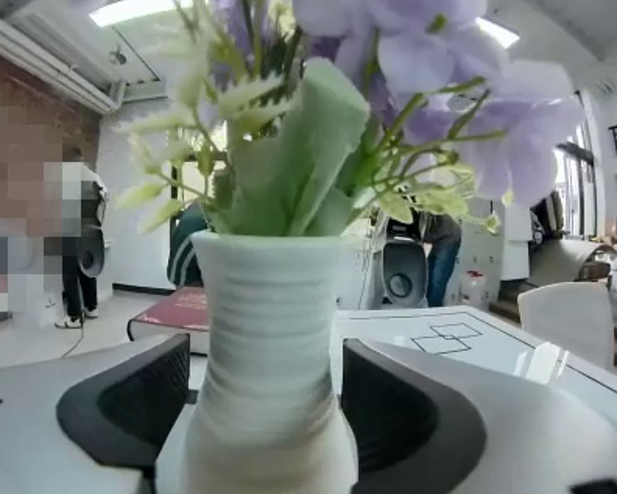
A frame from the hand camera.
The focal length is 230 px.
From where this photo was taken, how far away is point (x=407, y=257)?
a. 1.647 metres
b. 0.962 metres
a. 1.647 metres
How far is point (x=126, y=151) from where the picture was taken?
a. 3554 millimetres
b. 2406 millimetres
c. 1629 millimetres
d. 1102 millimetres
b. 2406 millimetres
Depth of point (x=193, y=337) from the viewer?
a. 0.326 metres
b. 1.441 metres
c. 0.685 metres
a. 0.326 metres
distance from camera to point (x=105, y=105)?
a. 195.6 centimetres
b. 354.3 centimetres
a. 195.6 centimetres
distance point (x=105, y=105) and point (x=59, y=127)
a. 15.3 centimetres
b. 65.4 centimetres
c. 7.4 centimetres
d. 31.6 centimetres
b. 65.4 centimetres
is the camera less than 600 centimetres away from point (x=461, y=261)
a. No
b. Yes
b. Yes
